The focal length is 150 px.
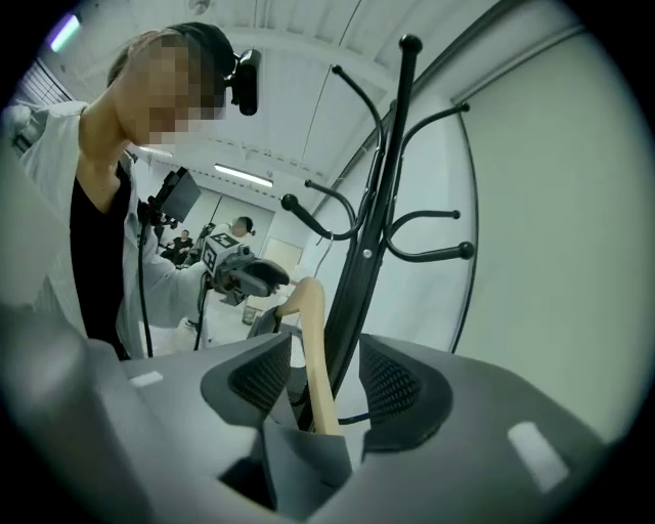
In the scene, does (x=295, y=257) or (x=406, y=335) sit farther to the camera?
(x=295, y=257)

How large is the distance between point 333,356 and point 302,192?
3589 mm

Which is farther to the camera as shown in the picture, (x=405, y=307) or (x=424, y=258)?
(x=405, y=307)

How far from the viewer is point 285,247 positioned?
12.418ft

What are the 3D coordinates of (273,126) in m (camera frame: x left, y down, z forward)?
(0.704, -1.781, 1.606)

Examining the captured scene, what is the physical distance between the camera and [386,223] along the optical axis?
0.207 metres

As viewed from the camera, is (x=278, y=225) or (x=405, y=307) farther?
(x=278, y=225)

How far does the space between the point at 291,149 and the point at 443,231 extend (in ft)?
7.905

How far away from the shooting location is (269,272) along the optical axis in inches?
12.32

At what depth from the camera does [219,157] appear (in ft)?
8.153

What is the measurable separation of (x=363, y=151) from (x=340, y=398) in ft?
7.082

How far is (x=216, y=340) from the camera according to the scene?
1.506 meters

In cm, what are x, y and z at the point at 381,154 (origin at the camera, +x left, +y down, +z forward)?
(-9.2, -18.2, 22.5)

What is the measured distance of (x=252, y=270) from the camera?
31.1 centimetres

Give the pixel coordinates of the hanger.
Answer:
[312, 337]

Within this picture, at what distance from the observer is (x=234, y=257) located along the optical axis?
0.299 m

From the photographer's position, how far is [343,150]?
1.801 meters

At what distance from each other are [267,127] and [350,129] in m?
1.144
